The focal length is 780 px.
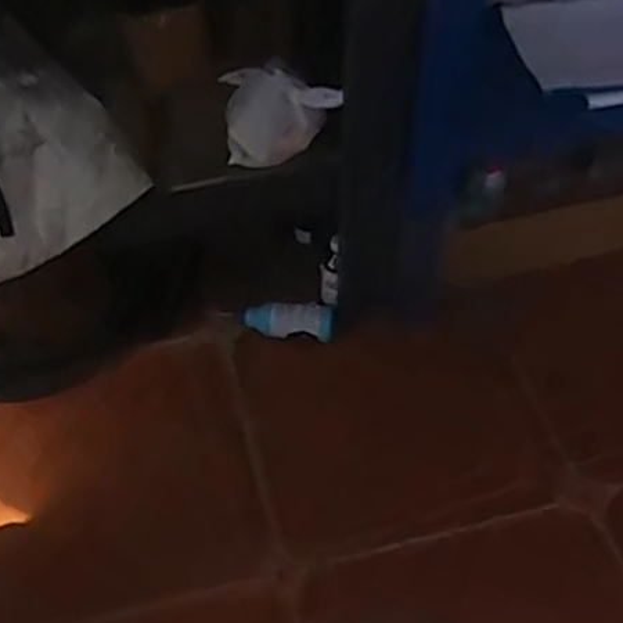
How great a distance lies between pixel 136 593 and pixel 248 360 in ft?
1.432

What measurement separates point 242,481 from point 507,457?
1.415ft

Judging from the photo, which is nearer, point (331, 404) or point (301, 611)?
point (301, 611)

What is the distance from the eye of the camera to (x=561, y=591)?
114.3 cm

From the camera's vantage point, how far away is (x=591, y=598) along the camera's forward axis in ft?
3.729

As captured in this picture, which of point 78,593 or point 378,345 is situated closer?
point 78,593

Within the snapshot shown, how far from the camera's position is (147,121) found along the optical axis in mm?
1236

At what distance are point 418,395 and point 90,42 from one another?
0.765 m

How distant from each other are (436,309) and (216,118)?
0.533m

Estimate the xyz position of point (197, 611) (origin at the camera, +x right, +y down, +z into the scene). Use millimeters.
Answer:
(-172, 451, 1156)

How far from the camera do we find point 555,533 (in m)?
1.182

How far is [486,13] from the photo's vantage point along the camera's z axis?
3.987 feet

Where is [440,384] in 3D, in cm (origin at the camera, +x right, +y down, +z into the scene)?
(22.0, 12.5, 134.8)

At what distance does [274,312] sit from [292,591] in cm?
49.3

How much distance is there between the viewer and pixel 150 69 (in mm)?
1185

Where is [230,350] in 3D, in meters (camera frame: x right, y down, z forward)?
(-0.146, 0.071, 1.399)

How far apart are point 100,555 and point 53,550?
0.075 m

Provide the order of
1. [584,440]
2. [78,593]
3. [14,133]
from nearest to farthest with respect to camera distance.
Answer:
[14,133] → [78,593] → [584,440]

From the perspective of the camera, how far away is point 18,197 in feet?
3.513

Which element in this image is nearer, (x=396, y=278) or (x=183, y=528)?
(x=183, y=528)

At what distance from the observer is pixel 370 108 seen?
4.045 feet

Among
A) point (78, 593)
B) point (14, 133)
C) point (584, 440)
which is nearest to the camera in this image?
point (14, 133)

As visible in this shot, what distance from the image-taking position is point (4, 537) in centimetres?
118.6
